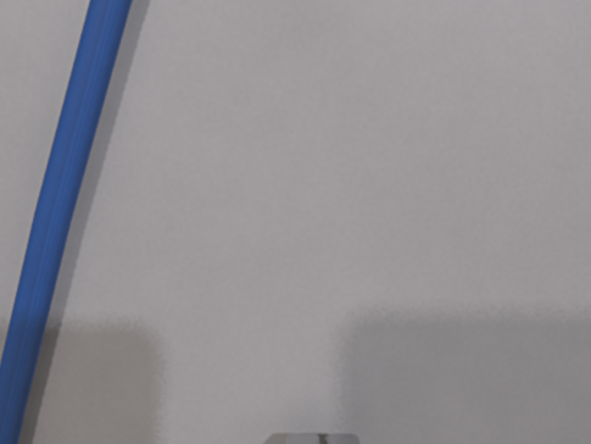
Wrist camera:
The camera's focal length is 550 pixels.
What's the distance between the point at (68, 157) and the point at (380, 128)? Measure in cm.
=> 4.9cm
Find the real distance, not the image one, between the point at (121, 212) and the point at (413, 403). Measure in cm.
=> 6.1cm
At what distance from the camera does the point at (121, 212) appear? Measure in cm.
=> 9.1cm
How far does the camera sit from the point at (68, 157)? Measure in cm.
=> 8.4cm
